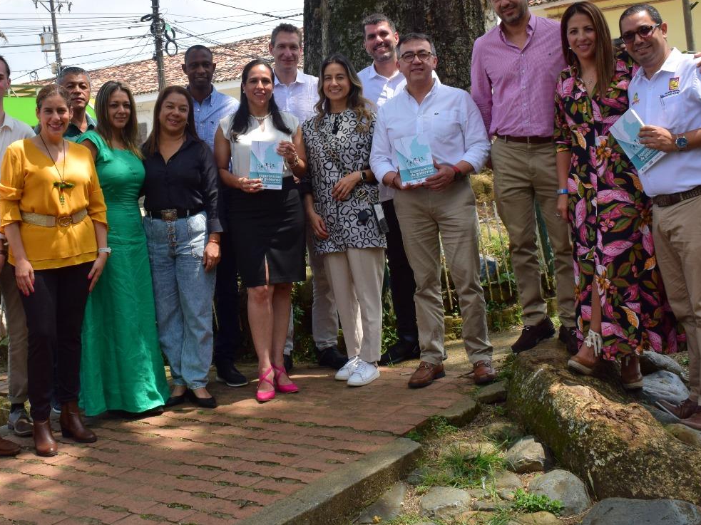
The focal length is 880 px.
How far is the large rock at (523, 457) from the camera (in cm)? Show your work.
Opposite edges: (504, 460), (549, 460)
Real span ≈ 20.9 cm
Span in the image = 549 - 504 = 45 px
Depth = focal length × real span / span in the image = 880 × 20.9 / 45 = 408.7 cm
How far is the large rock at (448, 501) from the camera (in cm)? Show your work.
Opposite edges: (419, 501), (471, 501)
Real span ≈ 22.3 cm
Span in the image = 471 - 419 = 52 px
Depth = focal length × real span / span in the image = 880 × 22.3 / 52 = 377.4 cm
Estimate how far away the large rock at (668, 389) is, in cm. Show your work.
Opposite edges: (641, 392), (689, 392)
Real span ≈ 26.3 cm
Span in the image = 689 - 641 = 48 px
Depth = focal length × real span / span in the image = 880 × 26.3 / 48 = 482.2 cm
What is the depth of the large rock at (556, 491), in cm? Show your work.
Opposite edges: (539, 474), (587, 508)
Real span ≈ 25.1 cm
Span in the image = √((587 - 539)² + (508 - 474)²) = 59 px
Depth = focal length × real span / span in the image = 880 × 25.1 / 59 = 374.4 cm
